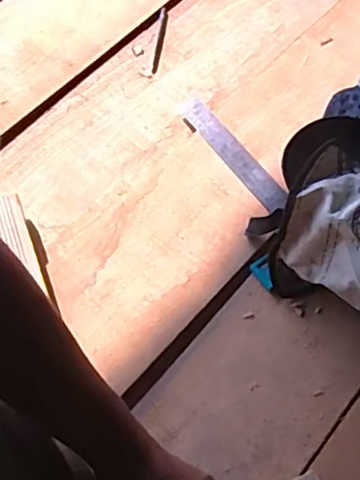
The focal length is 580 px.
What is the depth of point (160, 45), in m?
0.904
